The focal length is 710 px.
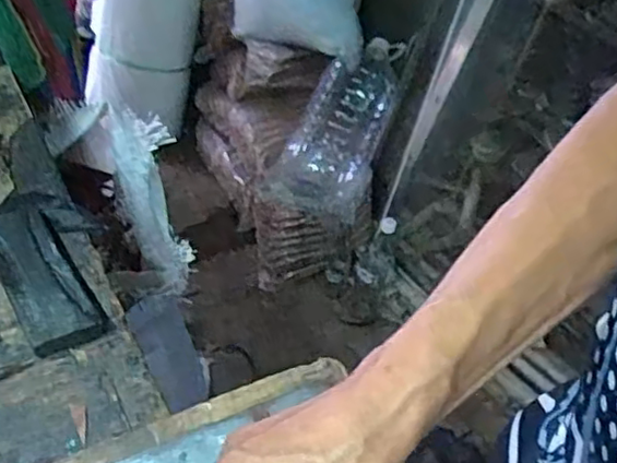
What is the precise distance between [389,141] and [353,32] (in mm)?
274

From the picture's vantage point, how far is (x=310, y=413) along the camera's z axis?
0.335m

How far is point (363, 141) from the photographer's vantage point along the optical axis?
172.5cm

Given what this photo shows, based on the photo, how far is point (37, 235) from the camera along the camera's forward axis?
0.571m

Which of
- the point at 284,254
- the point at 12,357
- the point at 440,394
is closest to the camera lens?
the point at 440,394

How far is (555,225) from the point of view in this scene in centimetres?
35.5

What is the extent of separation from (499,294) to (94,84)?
2.045 meters

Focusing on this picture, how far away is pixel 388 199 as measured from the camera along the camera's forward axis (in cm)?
178.3

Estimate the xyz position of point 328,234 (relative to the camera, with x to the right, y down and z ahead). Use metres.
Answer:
(0.047, 0.007, 1.717)

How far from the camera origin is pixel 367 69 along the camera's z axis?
67.35 inches

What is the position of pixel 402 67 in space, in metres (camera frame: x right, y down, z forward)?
(0.224, -0.393, 1.711)

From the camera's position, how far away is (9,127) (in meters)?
0.722

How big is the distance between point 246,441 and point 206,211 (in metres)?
1.706

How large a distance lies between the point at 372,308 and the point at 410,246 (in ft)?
0.577

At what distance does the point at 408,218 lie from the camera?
1853mm

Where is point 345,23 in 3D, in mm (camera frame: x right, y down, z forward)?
(87, -489, 1672)

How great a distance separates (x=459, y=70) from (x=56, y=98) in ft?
3.331

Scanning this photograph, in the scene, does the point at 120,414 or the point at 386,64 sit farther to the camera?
the point at 386,64

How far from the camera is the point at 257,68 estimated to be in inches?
71.92

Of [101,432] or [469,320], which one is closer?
[469,320]

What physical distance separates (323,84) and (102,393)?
127.1cm

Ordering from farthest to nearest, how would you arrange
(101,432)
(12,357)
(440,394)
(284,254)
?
(284,254) > (12,357) > (101,432) > (440,394)

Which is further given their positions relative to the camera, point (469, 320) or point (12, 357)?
point (12, 357)
